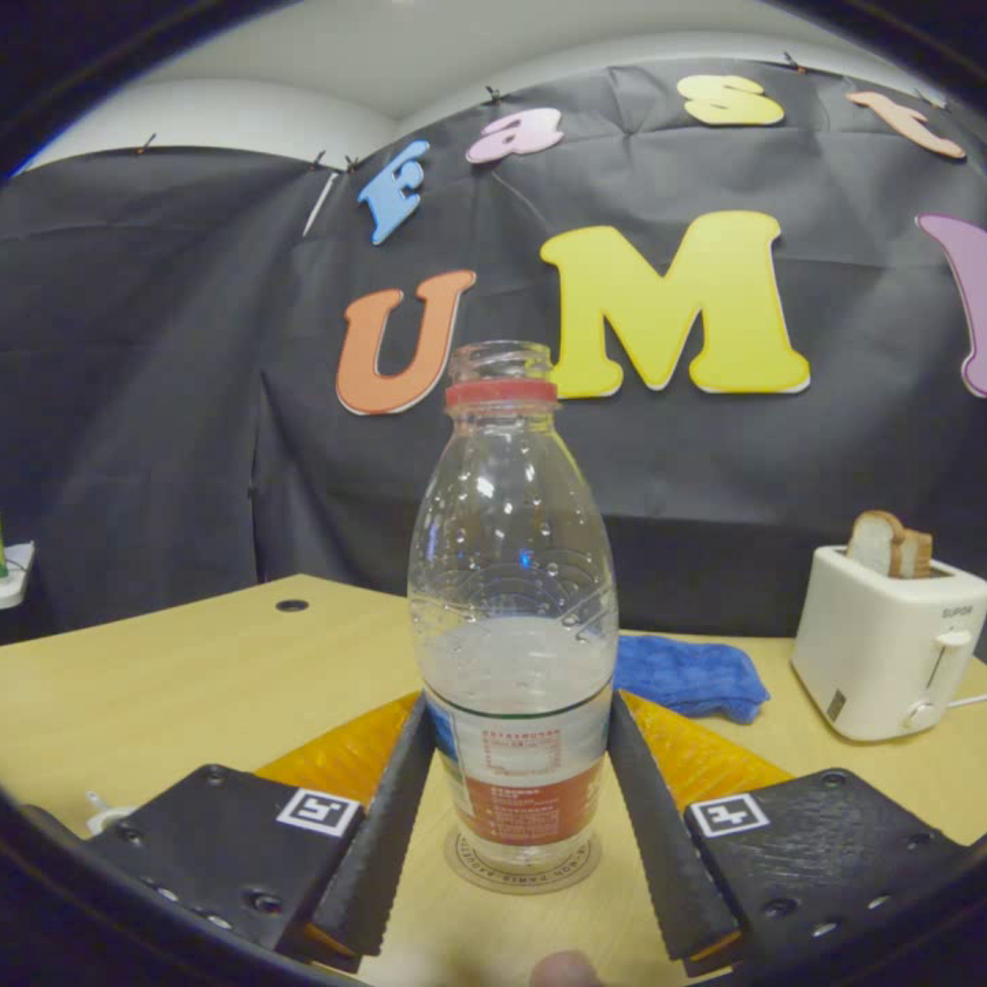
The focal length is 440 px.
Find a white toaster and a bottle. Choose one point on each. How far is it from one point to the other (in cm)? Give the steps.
White toaster: pixel (886, 628), depth: about 22.9 cm
Bottle: pixel (507, 557), depth: about 9.7 cm
Offset across the image: about 28.3 cm
Depth offset = 22.9 - 9.7 = 13.2 cm
Straight-line distance = sqrt(offset across the image^2 + depth offset^2) = sqrt(28.3^2 + 13.2^2) = 31.2 cm
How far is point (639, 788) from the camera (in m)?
0.08
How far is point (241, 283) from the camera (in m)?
0.81
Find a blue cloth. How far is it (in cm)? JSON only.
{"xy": [697, 680], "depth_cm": 37.1}
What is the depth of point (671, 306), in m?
0.49
